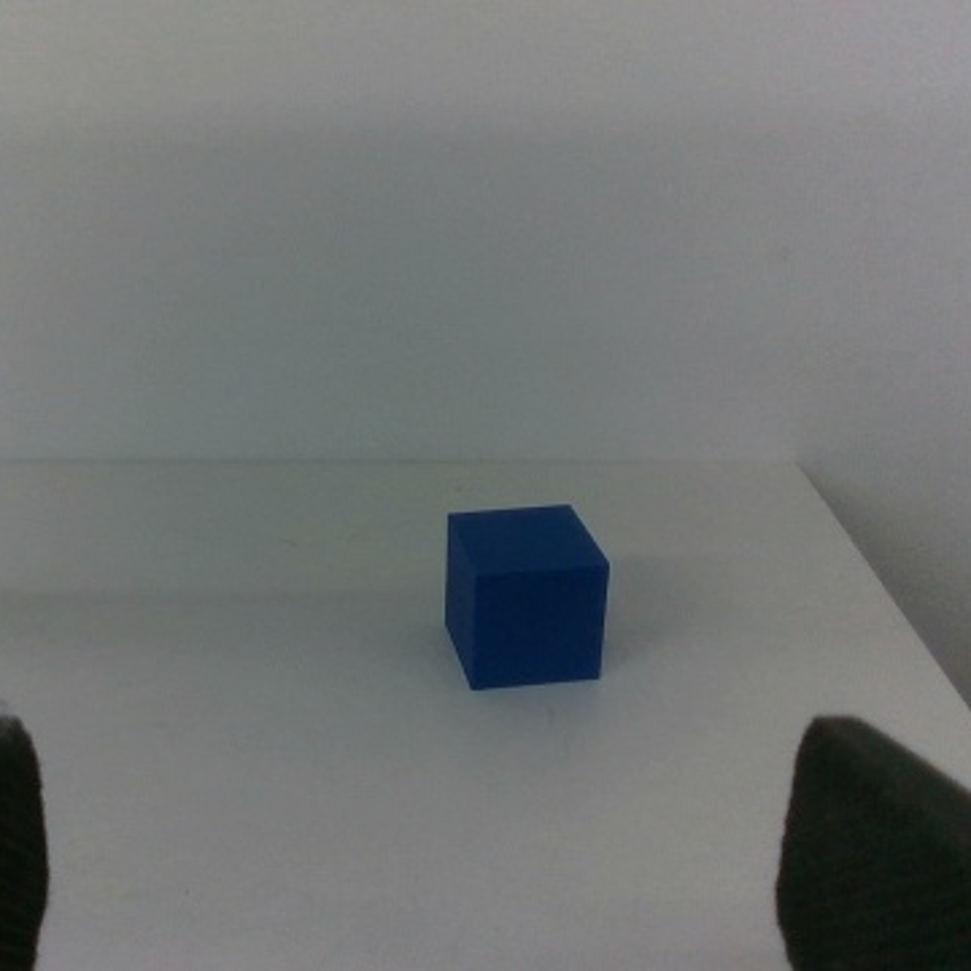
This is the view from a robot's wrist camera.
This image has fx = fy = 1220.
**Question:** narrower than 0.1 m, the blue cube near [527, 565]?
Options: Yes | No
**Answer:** Yes

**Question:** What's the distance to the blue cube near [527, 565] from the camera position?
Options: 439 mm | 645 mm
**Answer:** 439 mm

